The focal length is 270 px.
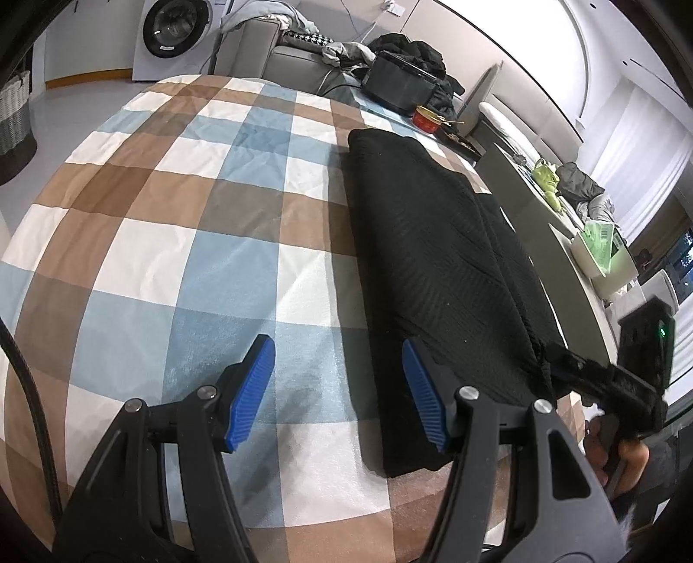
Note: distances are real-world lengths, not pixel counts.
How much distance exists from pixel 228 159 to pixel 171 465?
0.878 ft

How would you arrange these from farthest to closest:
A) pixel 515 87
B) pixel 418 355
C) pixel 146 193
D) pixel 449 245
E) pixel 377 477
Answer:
1. pixel 515 87
2. pixel 449 245
3. pixel 146 193
4. pixel 377 477
5. pixel 418 355

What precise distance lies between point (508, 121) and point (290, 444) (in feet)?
11.022

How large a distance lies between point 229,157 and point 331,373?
0.759 ft

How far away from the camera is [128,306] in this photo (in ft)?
0.424

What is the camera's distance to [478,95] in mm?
2286

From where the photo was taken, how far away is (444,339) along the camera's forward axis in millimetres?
173

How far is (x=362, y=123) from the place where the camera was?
449mm

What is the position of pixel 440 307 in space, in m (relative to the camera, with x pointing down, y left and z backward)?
(0.026, -0.078, -0.188)

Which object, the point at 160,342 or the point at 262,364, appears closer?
the point at 262,364

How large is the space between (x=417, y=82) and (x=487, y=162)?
1.568ft

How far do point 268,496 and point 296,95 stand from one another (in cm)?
56.2

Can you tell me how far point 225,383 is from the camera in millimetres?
80

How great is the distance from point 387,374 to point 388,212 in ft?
0.453

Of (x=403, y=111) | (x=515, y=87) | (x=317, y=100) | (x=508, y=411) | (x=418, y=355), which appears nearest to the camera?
(x=508, y=411)

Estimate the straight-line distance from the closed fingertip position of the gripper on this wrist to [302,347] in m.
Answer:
0.043

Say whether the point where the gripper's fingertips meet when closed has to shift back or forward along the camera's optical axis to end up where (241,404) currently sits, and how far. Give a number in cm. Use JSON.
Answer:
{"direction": "back", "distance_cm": 5.7}

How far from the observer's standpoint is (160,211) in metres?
0.177

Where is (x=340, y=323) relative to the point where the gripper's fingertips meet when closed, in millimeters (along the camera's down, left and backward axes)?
(1, -2, -55)

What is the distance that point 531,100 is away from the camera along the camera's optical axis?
7.004 feet

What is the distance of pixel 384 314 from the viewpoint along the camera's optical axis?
177mm

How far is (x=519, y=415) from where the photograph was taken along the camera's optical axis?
6.4cm

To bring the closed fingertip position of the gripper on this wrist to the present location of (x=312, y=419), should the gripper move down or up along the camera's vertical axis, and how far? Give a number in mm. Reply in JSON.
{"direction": "down", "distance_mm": 51}

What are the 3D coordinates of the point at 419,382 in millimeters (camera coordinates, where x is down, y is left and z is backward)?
(41, -31, -91)

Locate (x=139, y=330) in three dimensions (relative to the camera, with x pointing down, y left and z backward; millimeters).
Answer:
(35, 119, -125)

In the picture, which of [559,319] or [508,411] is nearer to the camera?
[508,411]
